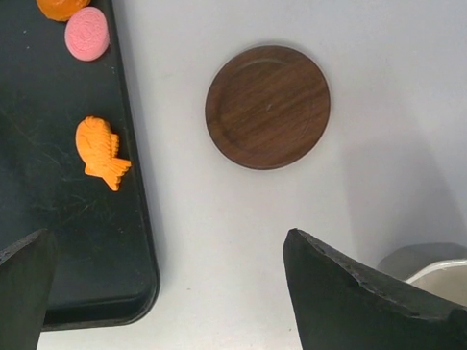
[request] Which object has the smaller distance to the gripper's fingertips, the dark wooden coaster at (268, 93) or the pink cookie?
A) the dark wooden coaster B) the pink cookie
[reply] A)
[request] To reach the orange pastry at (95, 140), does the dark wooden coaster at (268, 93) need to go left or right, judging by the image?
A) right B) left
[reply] B)
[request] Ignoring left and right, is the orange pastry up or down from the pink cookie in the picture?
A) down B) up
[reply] A)
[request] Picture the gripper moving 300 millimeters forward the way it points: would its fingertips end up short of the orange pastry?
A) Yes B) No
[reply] B)
